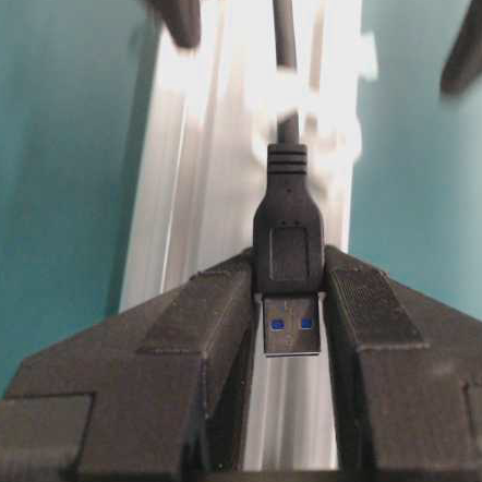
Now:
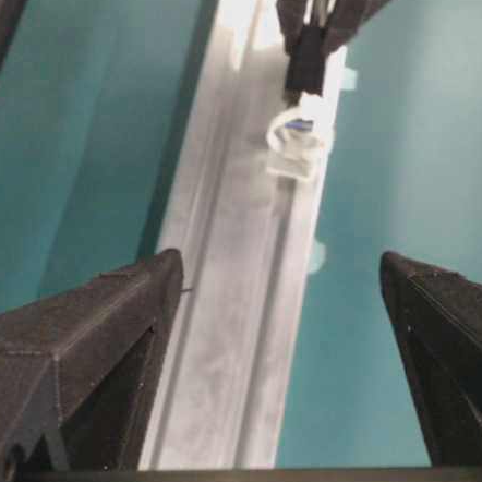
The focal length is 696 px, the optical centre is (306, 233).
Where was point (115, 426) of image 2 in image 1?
on the gripper
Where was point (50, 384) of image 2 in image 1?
on the gripper
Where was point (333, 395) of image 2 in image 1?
out of view
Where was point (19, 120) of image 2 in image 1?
out of view
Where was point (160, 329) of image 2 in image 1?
on the gripper
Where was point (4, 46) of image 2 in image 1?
out of view
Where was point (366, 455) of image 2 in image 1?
out of view
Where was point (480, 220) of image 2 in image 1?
out of view
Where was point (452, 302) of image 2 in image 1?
on the gripper
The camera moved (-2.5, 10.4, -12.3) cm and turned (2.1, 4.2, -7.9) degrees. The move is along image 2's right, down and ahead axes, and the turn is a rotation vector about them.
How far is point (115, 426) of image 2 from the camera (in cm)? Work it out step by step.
Same point in image 1: it moves with the camera, so can't triangulate
Estimated depth ~ 12.4 cm
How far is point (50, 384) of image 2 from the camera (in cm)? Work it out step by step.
Same point in image 1: it moves with the camera, so can't triangulate
Estimated depth ~ 8.4 cm
